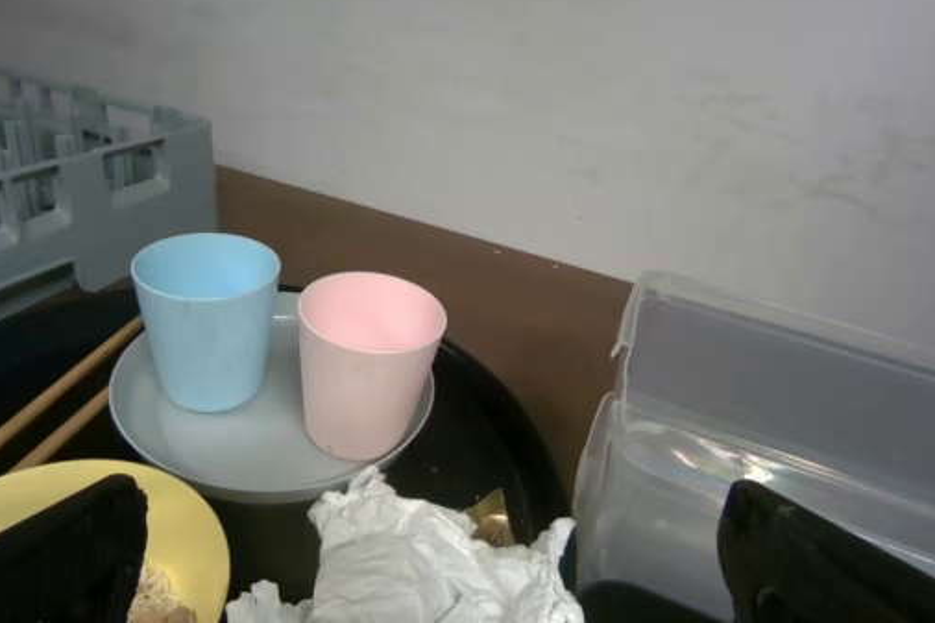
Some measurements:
distance from fingertips to the plate at column 239, row 450 = 10.3 inches
jaw tips to the blue cup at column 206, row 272 forward along the gripper's pointing direction = 9.9 inches
the blue cup horizontal side vs hand = left
